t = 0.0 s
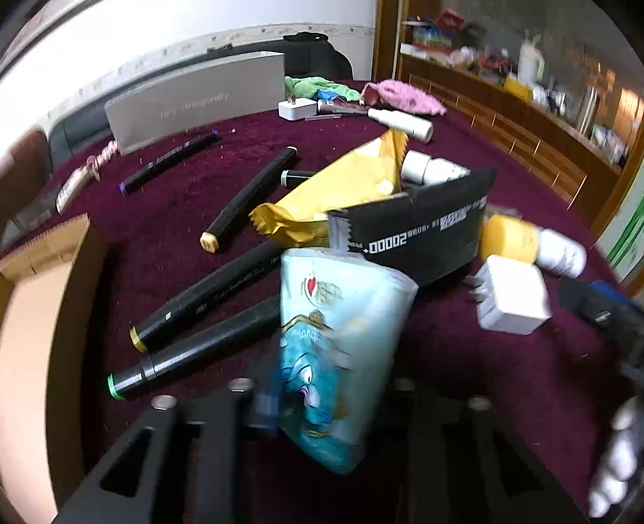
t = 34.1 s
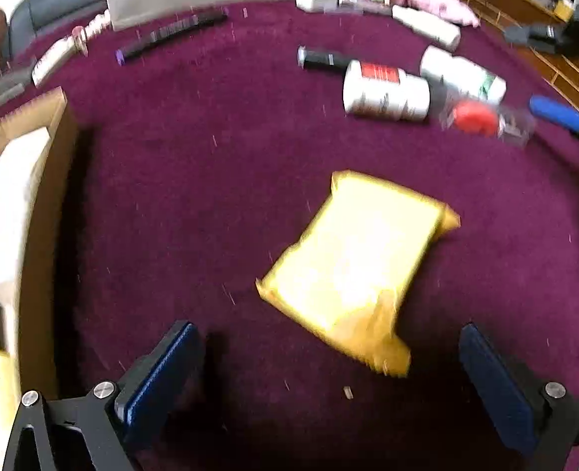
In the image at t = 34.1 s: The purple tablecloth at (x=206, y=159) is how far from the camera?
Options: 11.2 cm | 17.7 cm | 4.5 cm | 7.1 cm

17.7 cm

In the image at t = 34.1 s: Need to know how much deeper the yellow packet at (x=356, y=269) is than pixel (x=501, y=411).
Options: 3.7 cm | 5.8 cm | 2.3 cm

5.8 cm

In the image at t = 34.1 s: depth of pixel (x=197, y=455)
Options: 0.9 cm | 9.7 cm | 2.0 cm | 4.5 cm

9.7 cm

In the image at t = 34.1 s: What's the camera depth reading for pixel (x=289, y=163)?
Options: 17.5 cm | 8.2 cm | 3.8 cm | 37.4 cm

17.5 cm

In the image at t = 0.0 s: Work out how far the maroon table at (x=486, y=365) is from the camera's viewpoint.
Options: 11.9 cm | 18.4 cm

11.9 cm

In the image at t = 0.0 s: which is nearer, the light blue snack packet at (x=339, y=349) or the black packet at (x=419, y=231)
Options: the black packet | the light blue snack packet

the light blue snack packet

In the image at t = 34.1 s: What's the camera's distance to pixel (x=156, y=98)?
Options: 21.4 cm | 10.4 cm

21.4 cm

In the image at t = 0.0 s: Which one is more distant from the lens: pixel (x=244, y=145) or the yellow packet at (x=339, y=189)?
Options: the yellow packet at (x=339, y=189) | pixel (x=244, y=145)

pixel (x=244, y=145)

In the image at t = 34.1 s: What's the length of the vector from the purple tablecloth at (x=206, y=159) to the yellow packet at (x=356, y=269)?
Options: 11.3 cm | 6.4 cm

11.3 cm

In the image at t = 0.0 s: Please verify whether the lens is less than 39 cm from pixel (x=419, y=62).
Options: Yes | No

No

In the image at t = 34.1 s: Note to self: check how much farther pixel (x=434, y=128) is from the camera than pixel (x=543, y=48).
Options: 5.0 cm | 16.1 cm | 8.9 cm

8.9 cm

